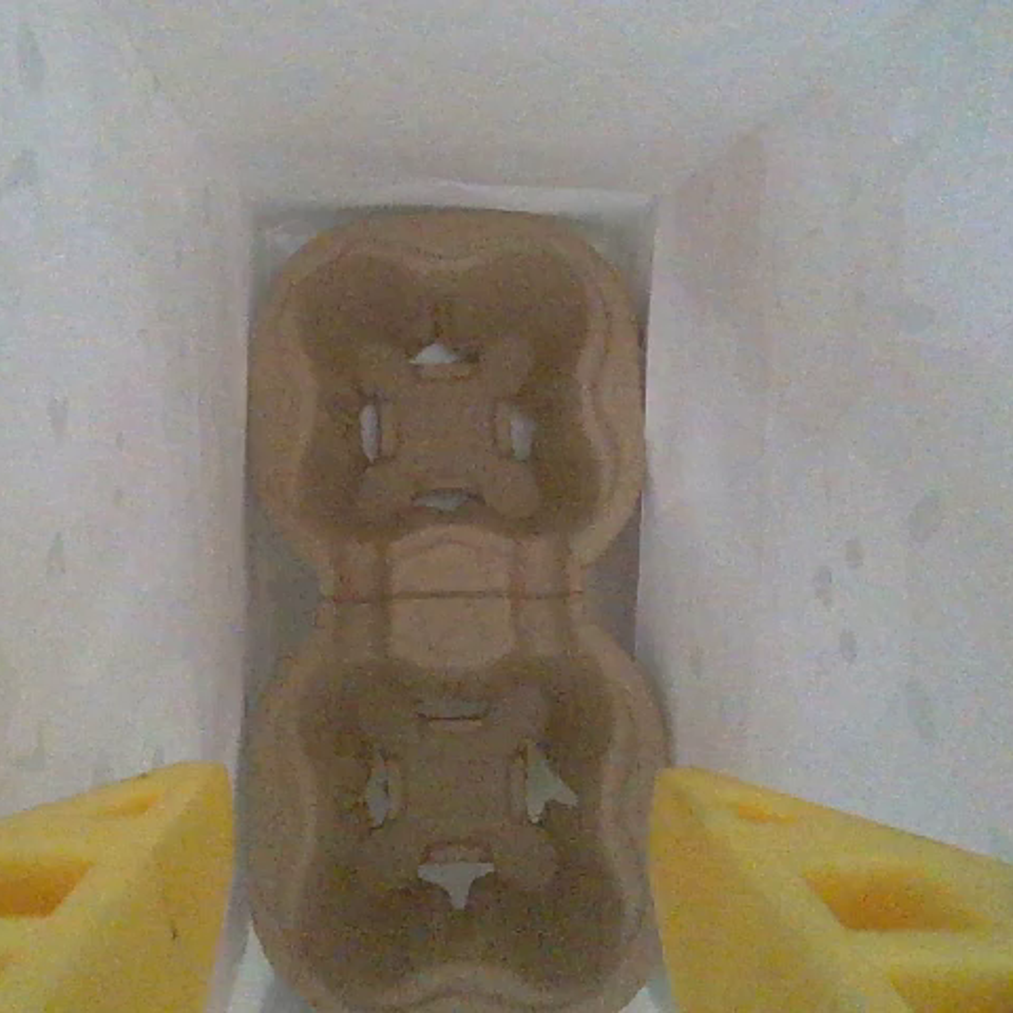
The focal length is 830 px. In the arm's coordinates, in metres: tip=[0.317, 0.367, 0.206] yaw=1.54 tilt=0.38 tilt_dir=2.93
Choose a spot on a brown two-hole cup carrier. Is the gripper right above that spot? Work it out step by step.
Brown two-hole cup carrier: pixel (446, 634)
Spot straight below the gripper: (405, 587)
Error right in the image ≈ 0.010 m
Error up in the image ≈ -0.012 m
Image right, in the arm's axes = (cos(yaw), sin(yaw)) = (cos(1.54), sin(1.54)) = (0.031, 1.000)
Image up, in the arm's axes = (-sin(yaw), cos(yaw)) = (-1.000, 0.031)
Move = error right × image right + error up × image up = 0.010 × (0.031, 1.000) + (-0.012) × (-1.000, 0.031) = (0.012, 0.010) m
New position = tip + move = (0.317, 0.367) + (0.012, 0.010) = (0.329, 0.377) m
Length of the move = √(0.012² + 0.010²) = 0.016 m
Lined up (within 0.02 m)? 0.016 < 0.02, so yes
